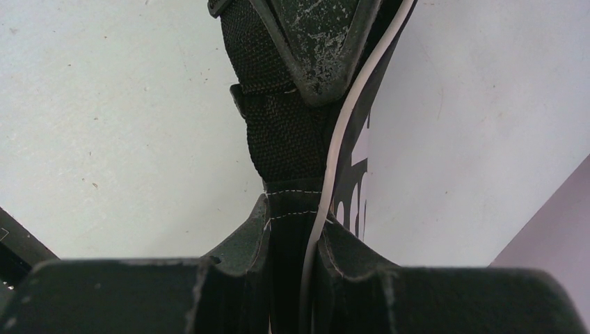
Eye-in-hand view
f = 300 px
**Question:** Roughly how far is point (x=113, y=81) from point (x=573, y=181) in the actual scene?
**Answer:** 0.627 m

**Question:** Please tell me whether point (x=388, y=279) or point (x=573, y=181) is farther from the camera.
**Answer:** point (x=573, y=181)

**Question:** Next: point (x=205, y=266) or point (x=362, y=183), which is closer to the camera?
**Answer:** point (x=205, y=266)

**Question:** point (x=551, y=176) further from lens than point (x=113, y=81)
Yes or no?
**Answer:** yes

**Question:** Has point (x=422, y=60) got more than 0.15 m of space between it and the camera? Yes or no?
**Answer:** yes

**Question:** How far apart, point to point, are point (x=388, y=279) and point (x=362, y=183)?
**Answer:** 0.298 m

